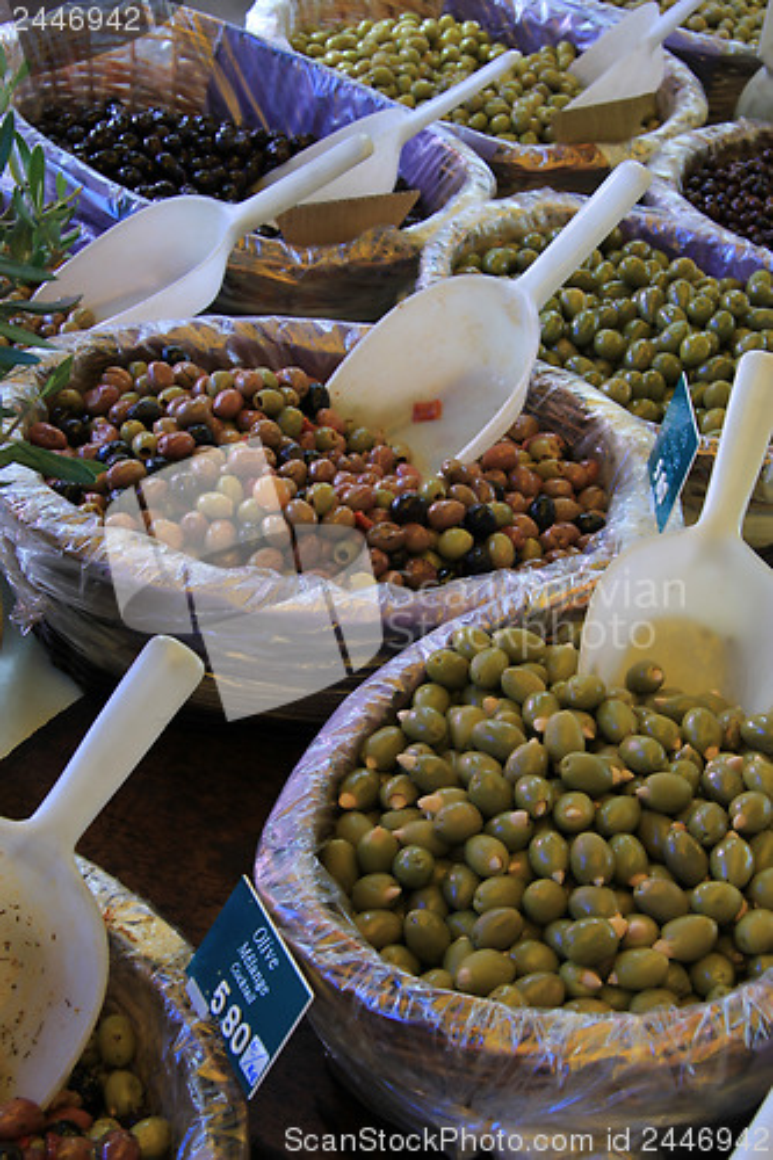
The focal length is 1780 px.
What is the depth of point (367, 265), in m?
1.343
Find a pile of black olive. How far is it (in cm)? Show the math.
Pixel: (168, 149)
Edges: (35, 126), (312, 142)
Apparent size = sqrt((312 - 35)^2 + (142 - 126)^2) = 277 px
Actual size: about 22.7 cm
Distance = focal length * actual size / apparent size = 1780 * 22.7 / 277 = 145.9 cm
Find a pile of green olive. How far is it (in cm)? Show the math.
Pixel: (444, 63)
Edges: (295, 33), (569, 100)
Apparent size = sqrt((569 - 295)^2 + (100 - 33)^2) = 282 px
Actual size: about 26.3 cm
Distance = focal length * actual size / apparent size = 1780 * 26.3 / 282 = 166.0 cm
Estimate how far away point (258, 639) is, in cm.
98.8
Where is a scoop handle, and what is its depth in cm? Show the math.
Pixel: (119, 738)
Edges: (49, 838), (184, 646)
Apparent size = sqrt((184 - 49)^2 + (838 - 646)^2) = 235 px
Actual size: about 11.1 cm
Distance = focal length * actual size / apparent size = 1780 * 11.1 / 235 = 84.1 cm
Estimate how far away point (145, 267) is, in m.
1.289
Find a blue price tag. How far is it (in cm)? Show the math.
Pixel: (247, 984)
Edges: (242, 878), (254, 1093)
Apparent size = sqrt((254 - 242)^2 + (1093 - 878)^2) = 215 px
Actual size: about 9.8 cm
Distance = focal length * actual size / apparent size = 1780 * 9.8 / 215 = 81.1 cm
